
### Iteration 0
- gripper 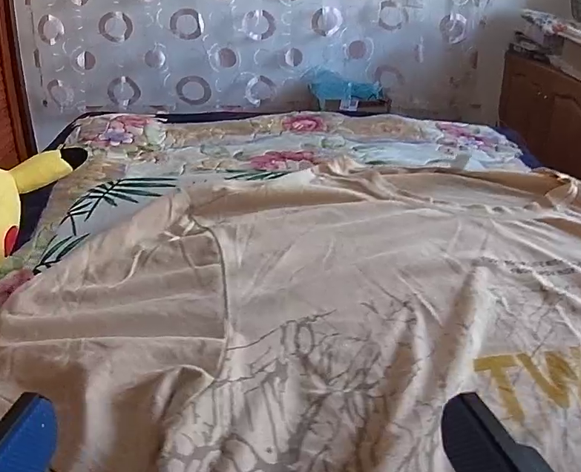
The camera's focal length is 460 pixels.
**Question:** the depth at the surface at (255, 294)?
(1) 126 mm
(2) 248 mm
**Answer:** (2) 248 mm

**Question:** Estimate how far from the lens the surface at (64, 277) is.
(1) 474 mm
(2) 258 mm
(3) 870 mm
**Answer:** (2) 258 mm

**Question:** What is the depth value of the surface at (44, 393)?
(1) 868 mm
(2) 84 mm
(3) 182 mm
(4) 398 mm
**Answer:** (3) 182 mm


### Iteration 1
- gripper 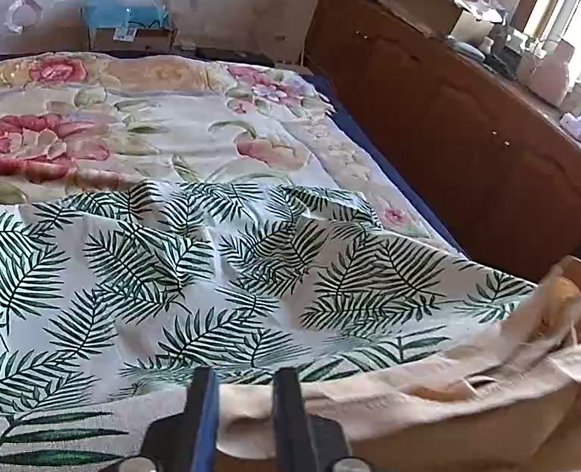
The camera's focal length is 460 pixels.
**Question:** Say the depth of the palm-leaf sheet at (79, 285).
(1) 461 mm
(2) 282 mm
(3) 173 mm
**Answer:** (1) 461 mm

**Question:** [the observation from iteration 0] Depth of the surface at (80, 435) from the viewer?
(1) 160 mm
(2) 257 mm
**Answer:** (1) 160 mm

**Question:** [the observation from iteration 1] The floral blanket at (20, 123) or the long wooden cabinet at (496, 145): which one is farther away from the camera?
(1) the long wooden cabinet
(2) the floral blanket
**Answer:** (1) the long wooden cabinet

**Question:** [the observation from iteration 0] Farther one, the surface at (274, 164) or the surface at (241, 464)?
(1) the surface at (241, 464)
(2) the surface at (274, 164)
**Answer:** (2) the surface at (274, 164)

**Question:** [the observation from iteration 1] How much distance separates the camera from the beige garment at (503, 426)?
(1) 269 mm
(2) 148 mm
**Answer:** (2) 148 mm

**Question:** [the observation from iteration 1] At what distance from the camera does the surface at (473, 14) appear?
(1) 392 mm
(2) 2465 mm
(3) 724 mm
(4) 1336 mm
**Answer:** (4) 1336 mm

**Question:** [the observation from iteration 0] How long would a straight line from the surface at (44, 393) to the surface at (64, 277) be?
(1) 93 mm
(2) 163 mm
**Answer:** (1) 93 mm

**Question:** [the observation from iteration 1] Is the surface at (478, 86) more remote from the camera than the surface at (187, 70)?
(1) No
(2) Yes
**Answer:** (2) Yes

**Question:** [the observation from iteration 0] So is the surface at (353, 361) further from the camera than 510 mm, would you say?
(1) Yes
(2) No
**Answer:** (2) No

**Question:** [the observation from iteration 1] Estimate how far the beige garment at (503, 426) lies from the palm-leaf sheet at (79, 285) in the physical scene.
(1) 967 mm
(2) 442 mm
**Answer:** (2) 442 mm

